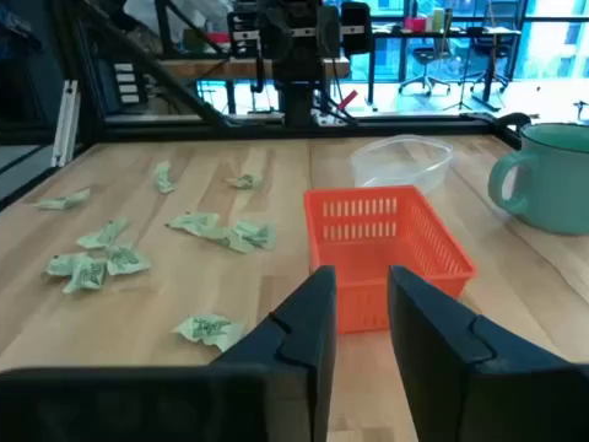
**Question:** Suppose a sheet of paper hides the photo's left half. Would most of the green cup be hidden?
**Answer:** no

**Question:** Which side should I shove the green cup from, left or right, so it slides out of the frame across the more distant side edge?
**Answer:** right

